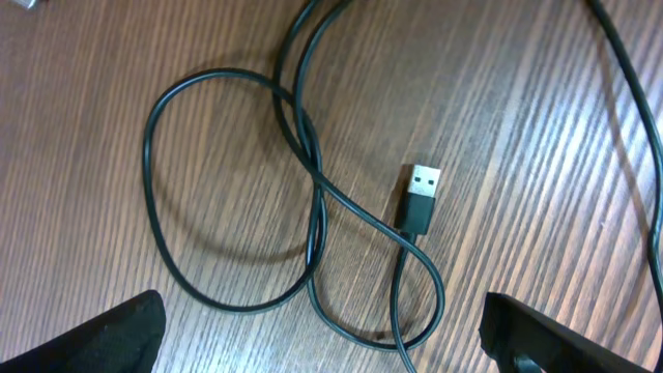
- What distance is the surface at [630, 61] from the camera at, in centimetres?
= 14.3
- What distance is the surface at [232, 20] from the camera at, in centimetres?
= 14.1
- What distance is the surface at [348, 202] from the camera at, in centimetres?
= 13.3
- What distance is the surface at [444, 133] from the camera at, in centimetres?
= 14.8
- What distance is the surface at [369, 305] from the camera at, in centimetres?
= 15.6
